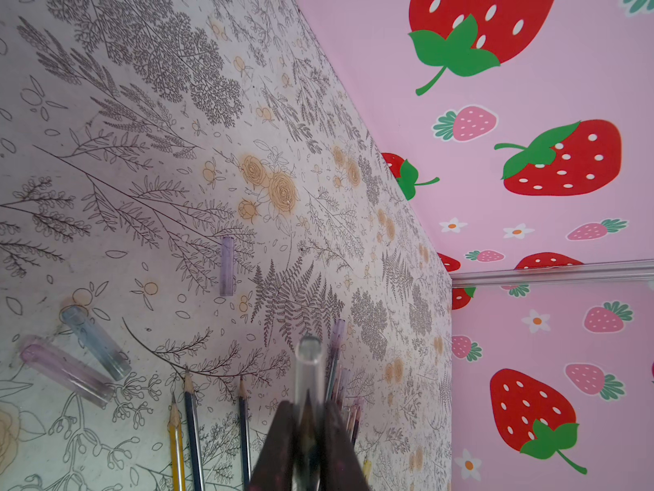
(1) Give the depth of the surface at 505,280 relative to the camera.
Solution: That's 815 mm.
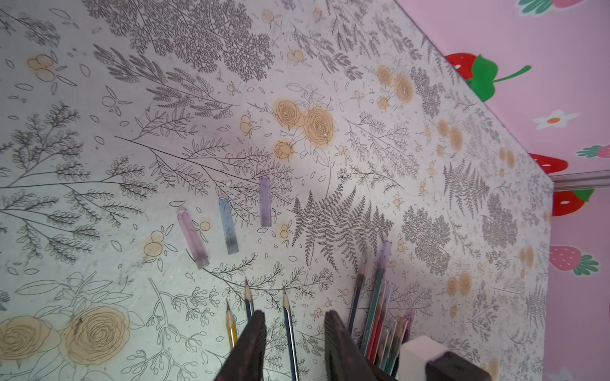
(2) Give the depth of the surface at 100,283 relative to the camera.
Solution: That's 155 mm.
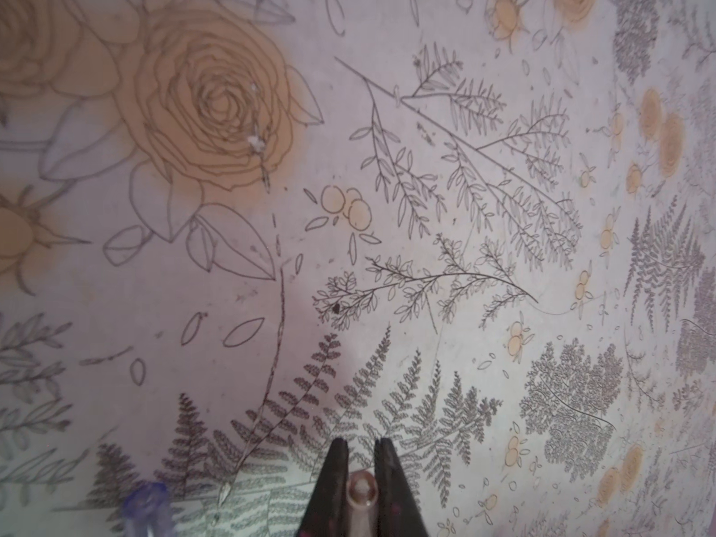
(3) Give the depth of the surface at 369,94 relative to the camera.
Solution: That's 95 mm.
